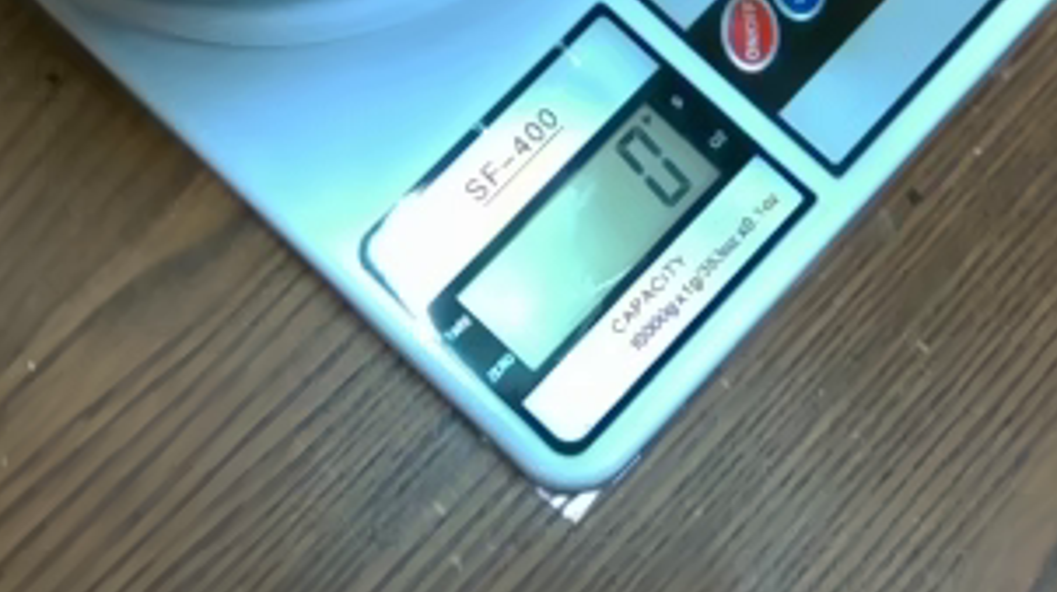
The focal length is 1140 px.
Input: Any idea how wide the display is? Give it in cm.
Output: 2.0 cm.
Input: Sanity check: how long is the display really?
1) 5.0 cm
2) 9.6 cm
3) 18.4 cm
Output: 1
